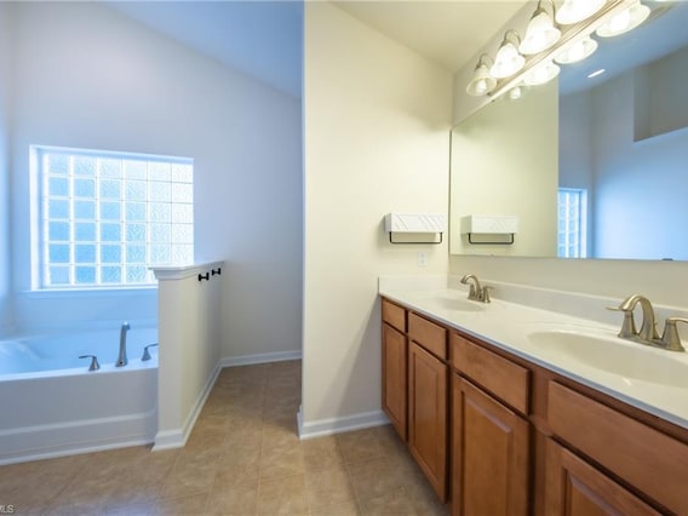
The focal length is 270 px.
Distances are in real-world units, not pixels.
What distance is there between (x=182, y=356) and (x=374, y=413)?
4.15 feet

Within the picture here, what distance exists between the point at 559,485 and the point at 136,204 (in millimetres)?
3490

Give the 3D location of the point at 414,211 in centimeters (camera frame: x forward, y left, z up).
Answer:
(183, -48, 31)

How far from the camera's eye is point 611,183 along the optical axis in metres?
1.06

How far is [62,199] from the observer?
258 centimetres

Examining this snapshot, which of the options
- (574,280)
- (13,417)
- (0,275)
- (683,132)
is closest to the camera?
(683,132)

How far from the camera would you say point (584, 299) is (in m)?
1.08

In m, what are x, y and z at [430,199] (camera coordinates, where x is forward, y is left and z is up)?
(1.85, -0.59, 0.40)

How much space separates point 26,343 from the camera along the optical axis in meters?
2.22

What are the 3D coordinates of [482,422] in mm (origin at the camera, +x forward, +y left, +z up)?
(893, -462, -544)

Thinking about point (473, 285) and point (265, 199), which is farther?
point (265, 199)

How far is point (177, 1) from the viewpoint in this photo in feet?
7.02

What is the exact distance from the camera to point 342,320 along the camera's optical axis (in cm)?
175

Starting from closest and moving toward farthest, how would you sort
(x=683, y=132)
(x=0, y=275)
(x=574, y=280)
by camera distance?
(x=683, y=132) < (x=574, y=280) < (x=0, y=275)

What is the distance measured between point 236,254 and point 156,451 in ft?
5.47

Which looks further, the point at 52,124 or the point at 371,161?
the point at 52,124

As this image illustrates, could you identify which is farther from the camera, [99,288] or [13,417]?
[99,288]

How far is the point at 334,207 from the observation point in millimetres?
1700

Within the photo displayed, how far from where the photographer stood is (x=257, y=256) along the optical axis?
2.85 m

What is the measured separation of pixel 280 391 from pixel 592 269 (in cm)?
220

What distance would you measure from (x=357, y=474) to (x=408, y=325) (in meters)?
0.80

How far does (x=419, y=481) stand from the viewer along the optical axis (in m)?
1.35

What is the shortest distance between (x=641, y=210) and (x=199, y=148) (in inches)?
123
